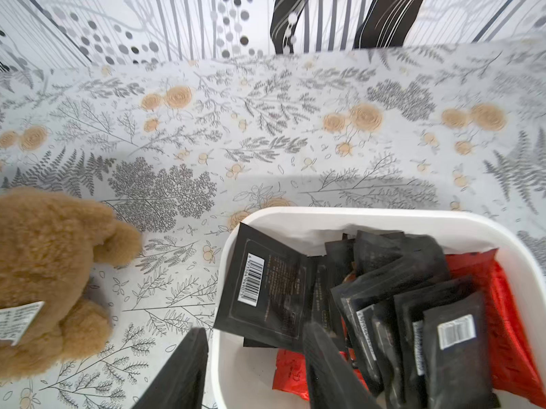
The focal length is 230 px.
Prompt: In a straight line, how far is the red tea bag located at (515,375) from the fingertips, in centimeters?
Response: About 22.2 centimeters.

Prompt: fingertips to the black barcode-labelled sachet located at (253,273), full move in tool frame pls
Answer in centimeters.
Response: It's 0.2 centimeters right, 4.3 centimeters down and 8.3 centimeters forward in the gripper's frame.

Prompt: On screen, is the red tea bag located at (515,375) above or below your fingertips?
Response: In the image, the red tea bag located at (515,375) is below the fingertips.

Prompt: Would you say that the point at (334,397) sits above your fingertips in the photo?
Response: No.

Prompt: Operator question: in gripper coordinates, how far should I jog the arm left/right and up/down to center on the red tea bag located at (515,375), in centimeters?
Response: To line the gripper up with the red tea bag located at (515,375) in its own frame, it should move 19.7 centimeters right and 9.5 centimeters down.

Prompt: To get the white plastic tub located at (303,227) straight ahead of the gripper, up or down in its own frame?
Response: To aim directly at the white plastic tub located at (303,227), the end effector must shift, in its own frame, down.

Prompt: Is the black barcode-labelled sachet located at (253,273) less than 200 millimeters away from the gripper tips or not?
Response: yes

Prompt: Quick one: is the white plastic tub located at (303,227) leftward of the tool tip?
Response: no

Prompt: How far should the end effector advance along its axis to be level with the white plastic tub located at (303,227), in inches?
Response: Estimated 5.0 inches.

